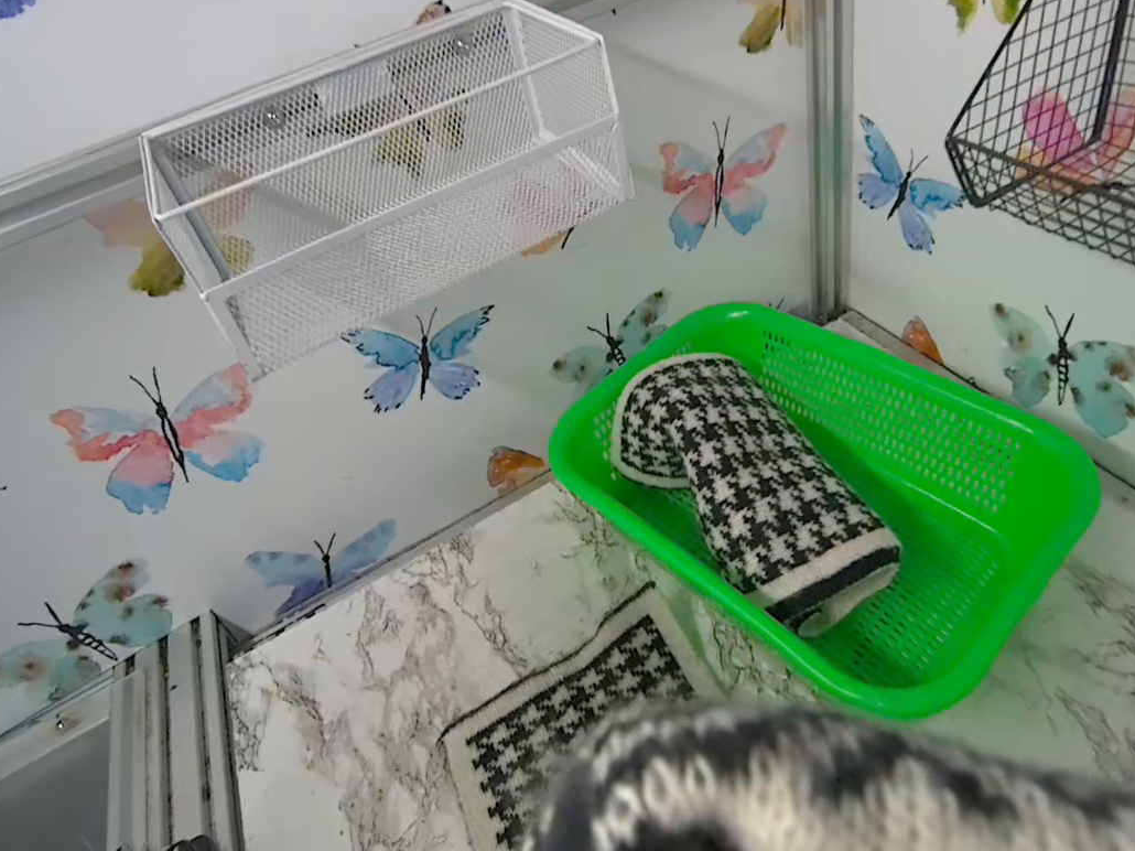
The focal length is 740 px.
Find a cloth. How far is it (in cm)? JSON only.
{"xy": [795, 537], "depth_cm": 52.8}
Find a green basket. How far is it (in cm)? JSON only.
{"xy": [979, 482], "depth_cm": 59.0}
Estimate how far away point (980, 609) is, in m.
0.550
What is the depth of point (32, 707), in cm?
65.1
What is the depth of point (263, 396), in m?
0.639
